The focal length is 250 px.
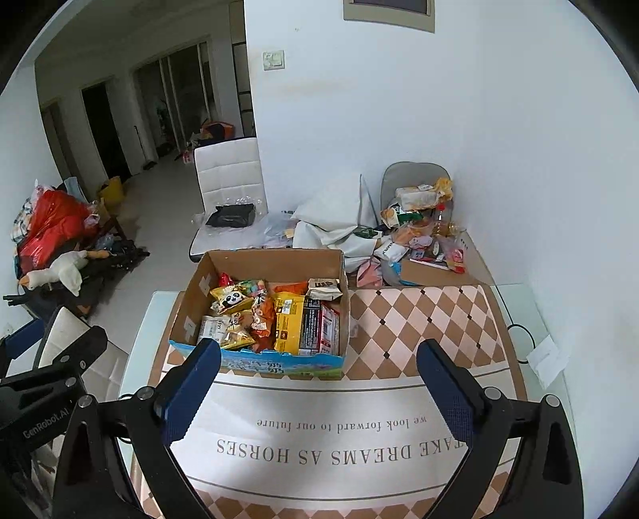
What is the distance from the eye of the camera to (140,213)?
7.720 ft

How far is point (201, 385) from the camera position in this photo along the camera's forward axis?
0.085 m

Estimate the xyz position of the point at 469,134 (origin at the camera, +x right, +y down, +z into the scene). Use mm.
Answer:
(706, -642, 852)

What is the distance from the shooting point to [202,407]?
0.406 meters

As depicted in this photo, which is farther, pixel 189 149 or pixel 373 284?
pixel 189 149

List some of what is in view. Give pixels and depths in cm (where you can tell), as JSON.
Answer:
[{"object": "white paper", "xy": [547, 359]}, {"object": "yellow panda pack", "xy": [232, 298], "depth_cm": 49.5}]

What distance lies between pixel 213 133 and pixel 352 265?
3.320 meters

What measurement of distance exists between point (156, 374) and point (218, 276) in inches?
11.90

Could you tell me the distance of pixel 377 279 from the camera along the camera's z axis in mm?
1087

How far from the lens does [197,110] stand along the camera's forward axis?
10.383ft

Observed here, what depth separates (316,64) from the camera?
0.739m

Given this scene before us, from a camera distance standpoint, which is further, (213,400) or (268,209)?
(268,209)

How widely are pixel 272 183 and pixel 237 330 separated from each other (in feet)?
3.015

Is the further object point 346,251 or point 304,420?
point 346,251

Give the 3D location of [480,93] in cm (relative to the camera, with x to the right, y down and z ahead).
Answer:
(70.1, -77.6, 67.2)

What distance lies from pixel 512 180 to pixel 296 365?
3.031 ft

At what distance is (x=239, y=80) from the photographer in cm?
271.9

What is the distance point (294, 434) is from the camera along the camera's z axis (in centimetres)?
38.1
